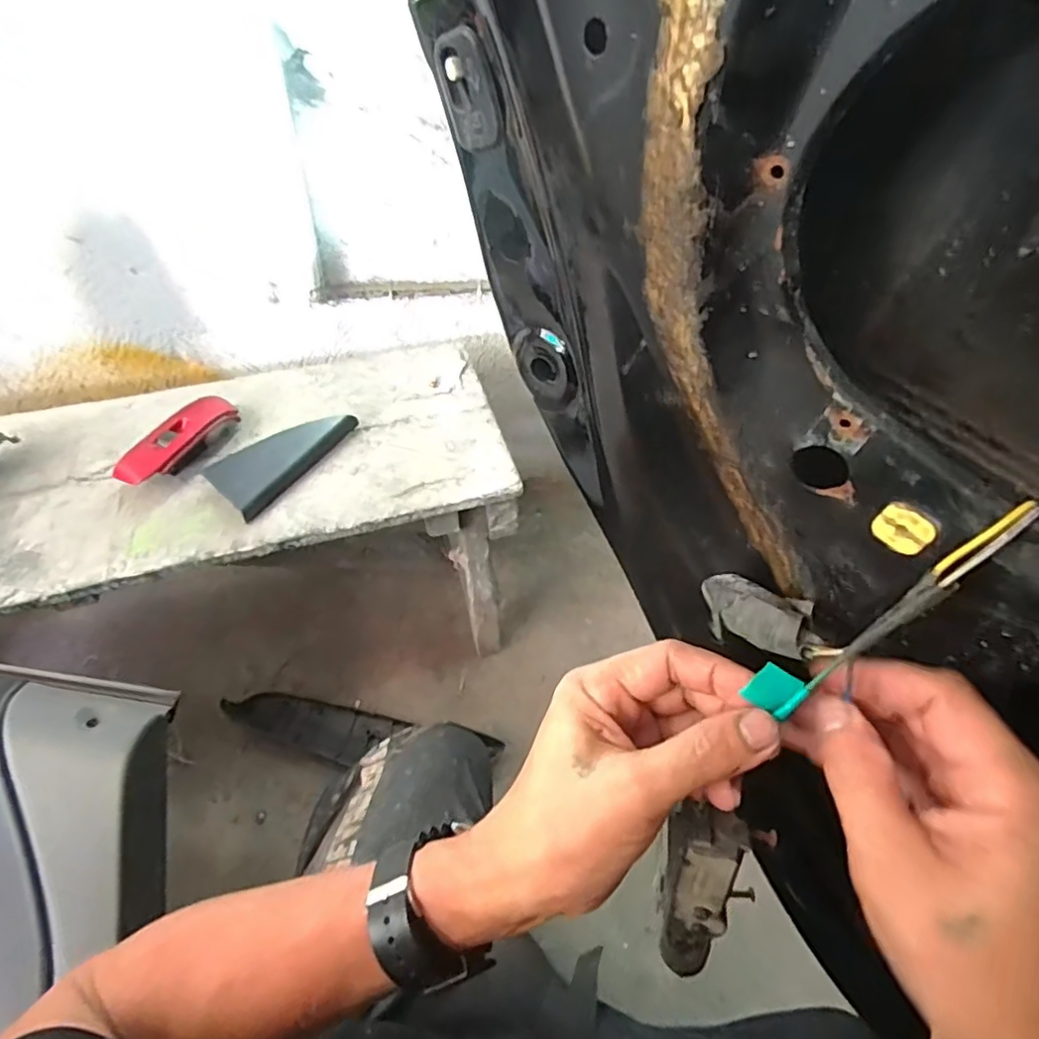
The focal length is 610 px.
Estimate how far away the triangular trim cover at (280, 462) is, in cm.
73.7
